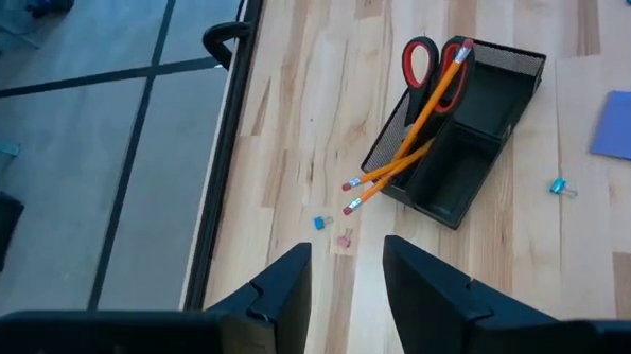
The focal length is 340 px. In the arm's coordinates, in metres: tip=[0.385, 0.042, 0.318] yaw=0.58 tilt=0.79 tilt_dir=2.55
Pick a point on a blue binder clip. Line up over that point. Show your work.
Blue binder clip: pixel (560, 190)
Where the gripper would land: (433, 303)
Error right in the picture: about 0.146 m
Error up in the picture: about 0.111 m
Picture right, in the arm's axes = (cos(yaw), sin(yaw)) = (cos(0.58), sin(0.58)) = (0.836, 0.548)
Picture up, in the arm's axes = (-sin(yaw), cos(yaw)) = (-0.548, 0.836)
Move = error right * picture right + error up * picture up = 0.146 * (0.836, 0.548) + 0.111 * (-0.548, 0.836) = (0.061, 0.173) m
Goal = tip + move = (0.385, 0.042) + (0.061, 0.173) = (0.446, 0.215) m
Length of the move = sqrt(0.061^2 + 0.173^2) = 0.183 m
Lined up before the move (within 0.02 m)? 0.183 >= 0.02, so no
